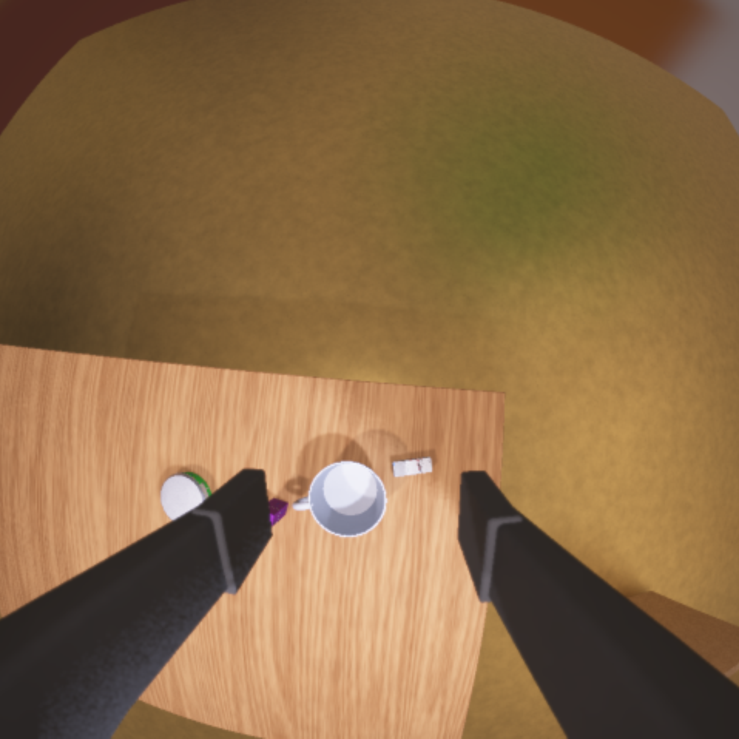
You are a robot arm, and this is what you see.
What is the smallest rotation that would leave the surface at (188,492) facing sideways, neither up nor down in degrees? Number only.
89
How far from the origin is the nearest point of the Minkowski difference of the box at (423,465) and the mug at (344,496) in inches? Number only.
1.0
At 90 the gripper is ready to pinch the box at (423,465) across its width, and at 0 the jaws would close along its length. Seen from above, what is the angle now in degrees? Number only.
7
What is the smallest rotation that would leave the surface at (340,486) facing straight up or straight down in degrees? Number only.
0
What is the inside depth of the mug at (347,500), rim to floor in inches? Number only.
3.5
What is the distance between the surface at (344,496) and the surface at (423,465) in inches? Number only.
5.0
